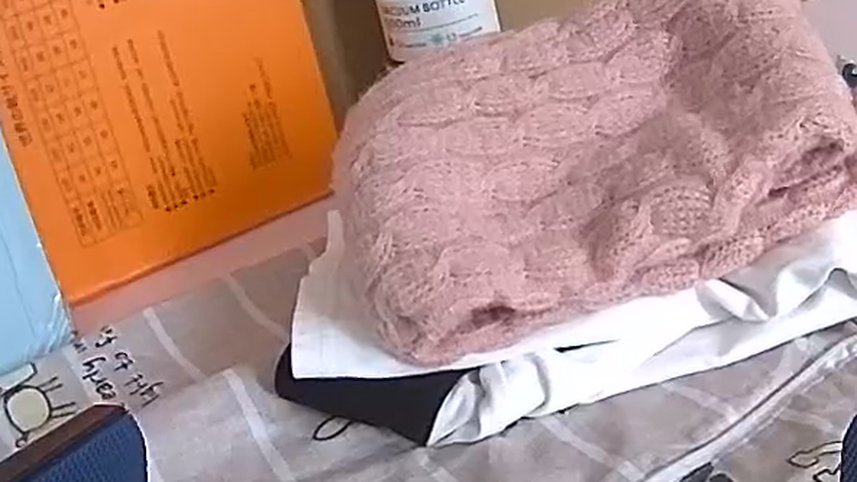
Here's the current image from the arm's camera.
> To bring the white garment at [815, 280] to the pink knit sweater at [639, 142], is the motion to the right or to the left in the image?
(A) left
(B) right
A
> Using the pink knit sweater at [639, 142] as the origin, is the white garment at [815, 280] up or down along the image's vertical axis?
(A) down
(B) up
A
